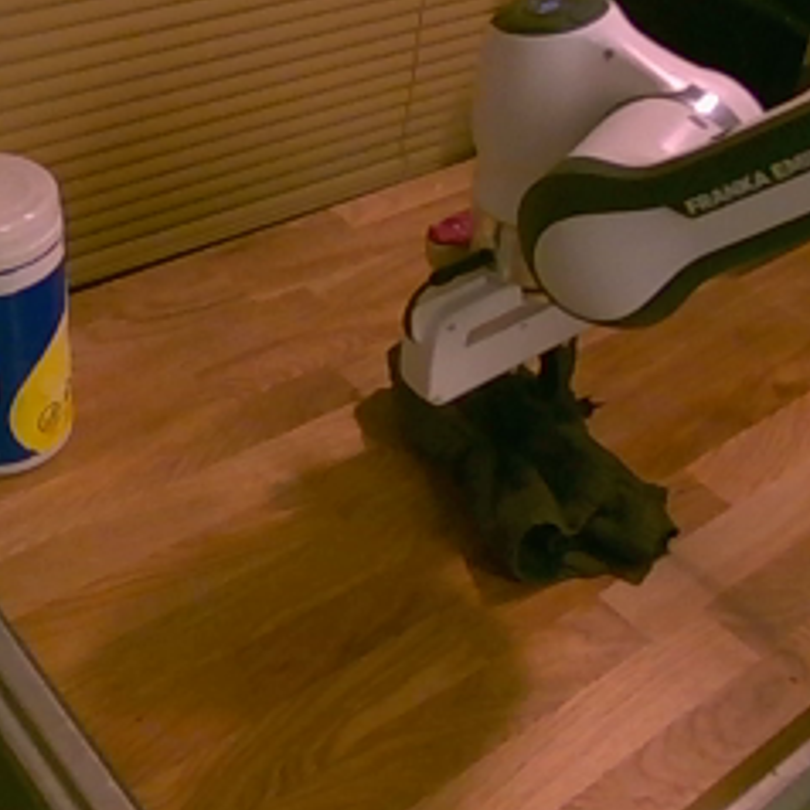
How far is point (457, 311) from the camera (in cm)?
85.1
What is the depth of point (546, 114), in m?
0.780
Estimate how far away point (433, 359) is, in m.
0.864
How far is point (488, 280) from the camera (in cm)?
86.7
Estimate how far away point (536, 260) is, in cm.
72.6
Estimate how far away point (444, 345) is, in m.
0.860
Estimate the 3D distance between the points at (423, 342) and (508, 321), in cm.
6.1
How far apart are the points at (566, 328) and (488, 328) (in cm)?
7.2
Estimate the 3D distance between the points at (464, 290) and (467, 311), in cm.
1.4
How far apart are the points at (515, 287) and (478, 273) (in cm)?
2.6
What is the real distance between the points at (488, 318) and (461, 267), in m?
0.043
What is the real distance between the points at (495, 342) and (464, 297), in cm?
4.9
